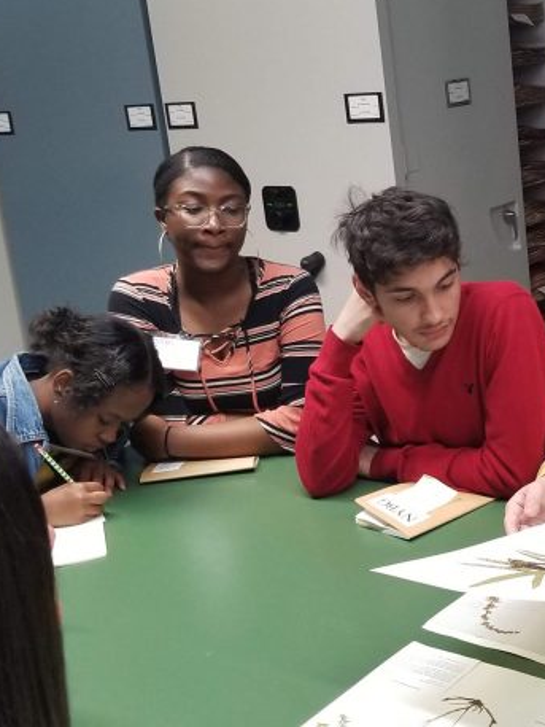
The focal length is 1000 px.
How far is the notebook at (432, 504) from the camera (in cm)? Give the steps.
Edges: (356, 519), (492, 499)
Real size ≈ 23.0 cm
Size in pixels = √((492 − 356)² + (519 − 499)²) = 137 px
Distance from the camera = focal length × real size / size in pixels = 1000 × 23.0 / 137 = 167.9 cm
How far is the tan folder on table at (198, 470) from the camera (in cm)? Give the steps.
Edges: (140, 474), (258, 460)
Real size ≈ 23.5 cm
Size in pixels = √((258 − 140)² + (474 − 460)²) = 119 px
Distance from the camera = focal length × real size / size in pixels = 1000 × 23.5 / 119 = 197.5 cm
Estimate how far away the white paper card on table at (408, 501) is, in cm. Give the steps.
Edges: (377, 516), (452, 488)
Real size ≈ 13.5 cm
Size in pixels = √((452 − 377)² + (516 − 488)²) = 80 px
Distance from the camera = focal length × real size / size in pixels = 1000 × 13.5 / 80 = 168.8 cm
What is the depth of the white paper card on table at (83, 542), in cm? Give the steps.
Edges: (52, 548), (106, 537)
Real size ≈ 9.4 cm
Size in pixels = √((106 − 52)² + (548 − 537)²) = 55 px
Distance from the camera = focal length × real size / size in pixels = 1000 × 9.4 / 55 = 170.9 cm
